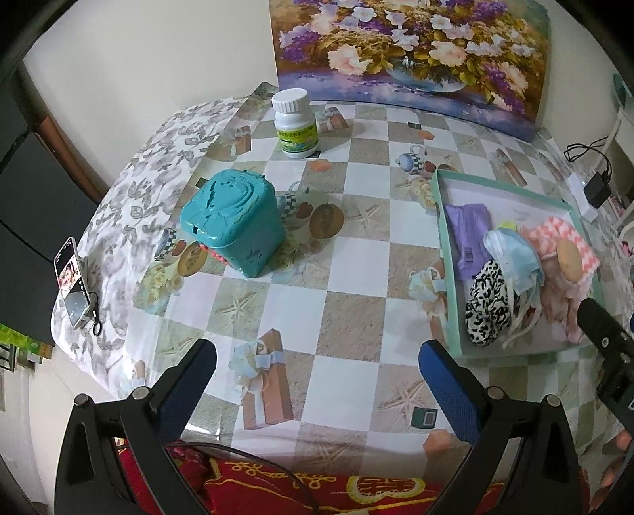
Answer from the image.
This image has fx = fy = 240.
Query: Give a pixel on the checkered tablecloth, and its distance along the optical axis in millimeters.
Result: (349, 301), 245 millimetres
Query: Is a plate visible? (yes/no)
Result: no
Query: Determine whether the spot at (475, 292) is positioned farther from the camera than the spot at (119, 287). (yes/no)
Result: no
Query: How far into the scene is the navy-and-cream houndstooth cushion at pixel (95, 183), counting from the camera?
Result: I can't tell, because I don't see any navy-and-cream houndstooth cushion.
